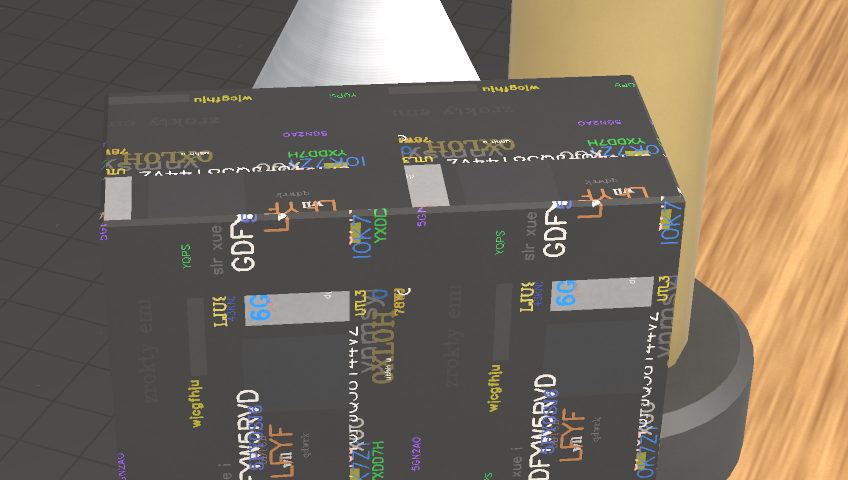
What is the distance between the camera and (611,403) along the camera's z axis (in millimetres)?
356

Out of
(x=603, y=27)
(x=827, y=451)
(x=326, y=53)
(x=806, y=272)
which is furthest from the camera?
(x=806, y=272)

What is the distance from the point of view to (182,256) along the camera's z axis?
0.33 metres

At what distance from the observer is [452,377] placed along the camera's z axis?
349 millimetres

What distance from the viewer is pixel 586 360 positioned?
350 mm

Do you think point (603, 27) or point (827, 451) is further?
point (827, 451)

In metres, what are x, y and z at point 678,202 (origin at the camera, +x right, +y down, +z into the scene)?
(0.042, -0.006, 0.334)

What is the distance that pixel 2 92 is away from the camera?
2073mm

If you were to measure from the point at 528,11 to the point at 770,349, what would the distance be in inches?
6.44

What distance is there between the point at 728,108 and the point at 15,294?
116.8 centimetres

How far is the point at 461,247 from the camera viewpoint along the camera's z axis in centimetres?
33.4

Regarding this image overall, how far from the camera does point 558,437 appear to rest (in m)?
0.36

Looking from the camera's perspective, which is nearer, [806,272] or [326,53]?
[326,53]

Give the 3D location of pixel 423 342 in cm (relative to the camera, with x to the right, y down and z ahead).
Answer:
(0.0, 1.8, 34.4)

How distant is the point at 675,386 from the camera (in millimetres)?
511

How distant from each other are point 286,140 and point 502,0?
194.8cm

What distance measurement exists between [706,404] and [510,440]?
15.9 cm

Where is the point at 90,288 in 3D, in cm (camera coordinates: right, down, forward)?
(-29.5, 4.3, 178.1)

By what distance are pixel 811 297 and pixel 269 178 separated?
0.31 m

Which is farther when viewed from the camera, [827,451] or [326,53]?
[827,451]

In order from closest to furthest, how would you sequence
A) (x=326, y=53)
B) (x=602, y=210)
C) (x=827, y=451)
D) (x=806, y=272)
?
(x=602, y=210) < (x=326, y=53) < (x=827, y=451) < (x=806, y=272)

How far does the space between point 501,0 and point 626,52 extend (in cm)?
183.2

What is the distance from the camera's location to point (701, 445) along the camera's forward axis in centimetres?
50.9
